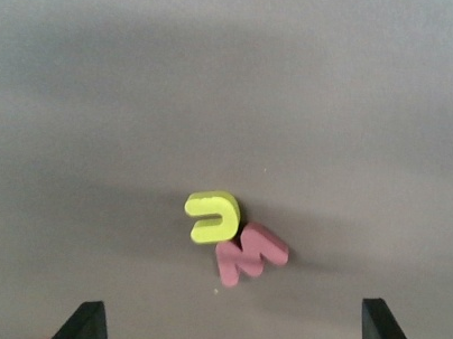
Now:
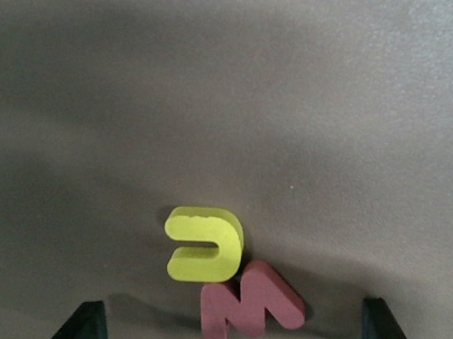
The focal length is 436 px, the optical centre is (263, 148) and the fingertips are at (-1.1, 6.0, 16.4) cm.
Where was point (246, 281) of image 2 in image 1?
[244, 237]
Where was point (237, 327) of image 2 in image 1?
[243, 269]
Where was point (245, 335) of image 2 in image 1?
[249, 274]
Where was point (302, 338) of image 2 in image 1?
[291, 271]
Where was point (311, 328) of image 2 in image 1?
[297, 263]
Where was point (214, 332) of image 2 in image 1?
[229, 275]
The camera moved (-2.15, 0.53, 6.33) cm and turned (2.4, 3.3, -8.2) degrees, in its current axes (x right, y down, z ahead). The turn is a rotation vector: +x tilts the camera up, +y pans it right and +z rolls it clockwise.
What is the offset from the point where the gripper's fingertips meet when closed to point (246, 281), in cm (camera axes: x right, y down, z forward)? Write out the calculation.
Match in image 1: (244, 237)
Lens distortion: small
Corrected for the turn = (244, 237) rotated by (-2.4, -3.3, 8.2) degrees = (205, 251)
Shift in x = 205 - 246 = -41 px
Pixels from centre = 205 - 263 = -58 px
Depth = (focal length × move right - pixels from centre × move ahead) / shift = (436 × (-2.15) - (-58) × 6.33) / (-41) = (-937.4 - (-367.14)) / (-41) = -570.26 / (-41) = 13.9 cm
Right of the camera = (x - centre x) × depth / focal length = (246 - 263) × 13.9 / 436 = -0.5 cm
Down from the camera = (y - centre y) × depth / focal length = (281 - 148) × 13.9 / 436 = 4.2 cm
Offset = (right, down, depth) - fingertips = (-0.5, 4.2, 13.9) - (-1.1, 6.0, 16.4) = (0.6, -1.8, -2.5) cm
Between the fingers? no
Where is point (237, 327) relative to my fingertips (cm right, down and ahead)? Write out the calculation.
Match in image 1: (243, 269)
Lens distortion: small
Corrected for the turn = (243, 269) rotated by (-2.4, -3.3, 8.2) degrees = (199, 284)
Shift in y = 284 - 327 = -43 px
Pixels from centre = 284 - 148 = 136 px
Depth = (focal length × move down - pixels from centre × move ahead) / shift = (436 × 0.53 - 136 × 6.33) / (-43) = (231.08 - 860.88) / (-43) = -629.8 / (-43) = 14.6 cm
Right of the camera = (x - centre x) × depth / focal length = (237 - 263) × 14.6 / 436 = -0.9 cm
Down from the camera = (y - centre y) × depth / focal length = (327 - 148) × 14.6 / 436 = 6.0 cm
Offset = (right, down, depth) - fingertips = (-0.9, 6.0, 14.6) - (-1.1, 6.0, 16.4) = (0.2, 0.0, -1.8) cm
Between the fingers? yes
